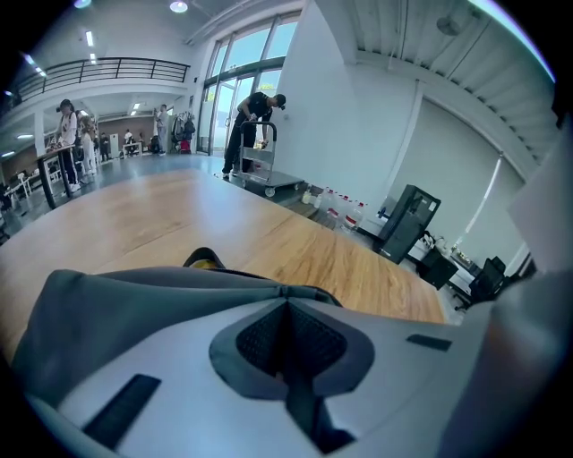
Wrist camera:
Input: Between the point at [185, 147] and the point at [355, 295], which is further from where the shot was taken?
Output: That's the point at [185, 147].
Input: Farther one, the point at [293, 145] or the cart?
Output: It's the point at [293, 145].
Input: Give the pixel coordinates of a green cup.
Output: I can't spot any green cup.
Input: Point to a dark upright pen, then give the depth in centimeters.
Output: This image doesn't seem to have a dark upright pen in it.
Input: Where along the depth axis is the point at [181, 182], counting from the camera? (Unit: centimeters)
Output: Roughly 39.2 centimeters from the viewpoint.
